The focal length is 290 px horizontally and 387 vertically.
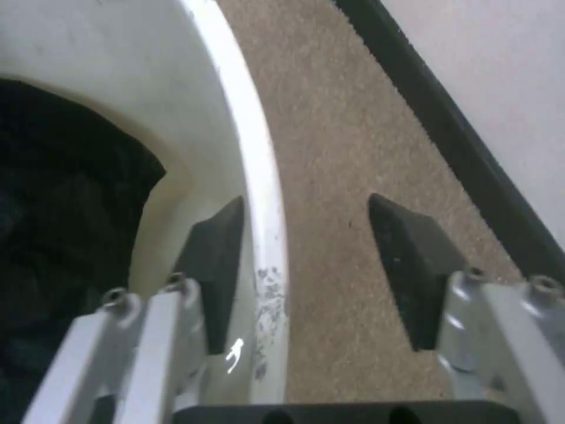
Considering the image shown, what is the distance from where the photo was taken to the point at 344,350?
334 mm

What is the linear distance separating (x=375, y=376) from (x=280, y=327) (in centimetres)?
28.5

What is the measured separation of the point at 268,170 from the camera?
10.2 cm

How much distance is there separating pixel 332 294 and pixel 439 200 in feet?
0.538

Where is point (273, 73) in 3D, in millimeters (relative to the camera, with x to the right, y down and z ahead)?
(-14, -150, 417)

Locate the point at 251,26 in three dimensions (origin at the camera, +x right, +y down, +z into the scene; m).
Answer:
(-0.048, -0.208, 0.431)

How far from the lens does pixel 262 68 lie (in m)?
0.417

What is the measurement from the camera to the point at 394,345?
0.332 meters

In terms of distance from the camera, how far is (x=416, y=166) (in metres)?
0.374

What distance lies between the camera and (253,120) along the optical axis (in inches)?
4.18

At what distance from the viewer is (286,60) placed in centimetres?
42.3

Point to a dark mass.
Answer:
[65, 195]

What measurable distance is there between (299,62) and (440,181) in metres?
0.231

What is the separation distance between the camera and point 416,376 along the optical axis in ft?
1.069
